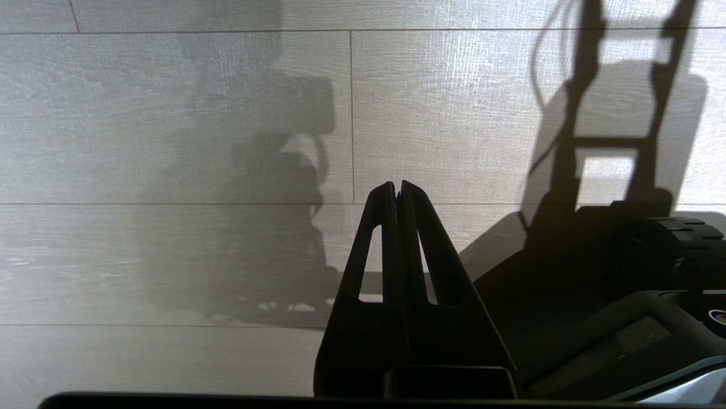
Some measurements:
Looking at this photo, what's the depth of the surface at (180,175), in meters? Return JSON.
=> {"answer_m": 0.450}
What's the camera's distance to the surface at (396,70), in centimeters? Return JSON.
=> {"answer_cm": 39.5}
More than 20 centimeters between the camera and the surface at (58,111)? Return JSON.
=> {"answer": true}
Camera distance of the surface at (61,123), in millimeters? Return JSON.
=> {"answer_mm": 428}
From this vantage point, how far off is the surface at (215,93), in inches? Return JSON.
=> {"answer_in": 16.1}
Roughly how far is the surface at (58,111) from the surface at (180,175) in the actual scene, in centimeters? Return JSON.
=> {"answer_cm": 14.9}
